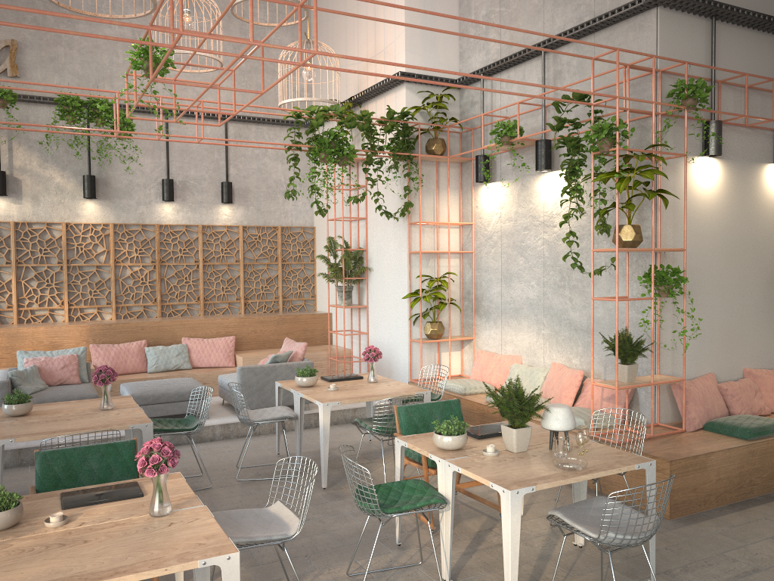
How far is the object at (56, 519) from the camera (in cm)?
346.4
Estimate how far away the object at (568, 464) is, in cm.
428.2
